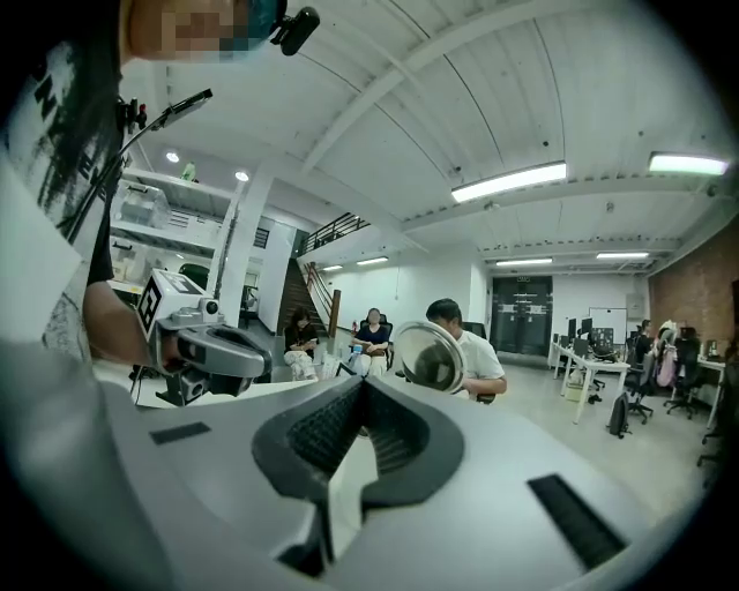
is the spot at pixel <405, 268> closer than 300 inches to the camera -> Yep
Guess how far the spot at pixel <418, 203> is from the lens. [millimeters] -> The camera is 2578 millimeters from the spot at pixel <418, 203>.
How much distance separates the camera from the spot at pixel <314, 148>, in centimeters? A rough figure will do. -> 155 centimeters.
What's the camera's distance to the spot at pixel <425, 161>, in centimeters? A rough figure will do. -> Its depth is about 172 centimeters.
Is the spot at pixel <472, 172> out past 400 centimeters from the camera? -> Nope
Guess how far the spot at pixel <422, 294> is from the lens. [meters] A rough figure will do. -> Depth: 4.03 meters.
